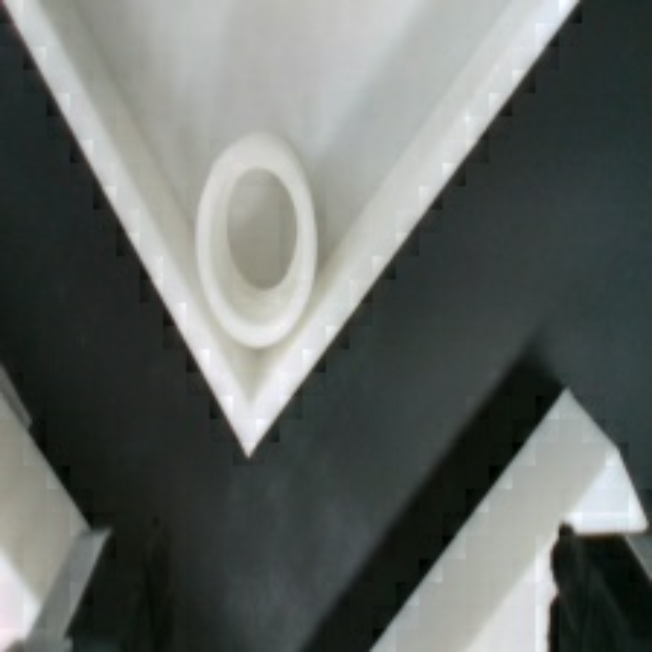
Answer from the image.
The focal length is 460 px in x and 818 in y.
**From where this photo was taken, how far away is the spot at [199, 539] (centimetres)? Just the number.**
16.8

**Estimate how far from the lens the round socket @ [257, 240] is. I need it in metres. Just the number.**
0.152

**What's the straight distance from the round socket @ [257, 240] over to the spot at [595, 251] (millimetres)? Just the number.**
118

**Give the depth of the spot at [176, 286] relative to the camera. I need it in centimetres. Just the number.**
12.5

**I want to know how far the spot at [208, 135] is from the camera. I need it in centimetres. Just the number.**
14.6

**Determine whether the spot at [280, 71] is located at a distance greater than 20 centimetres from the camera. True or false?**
false

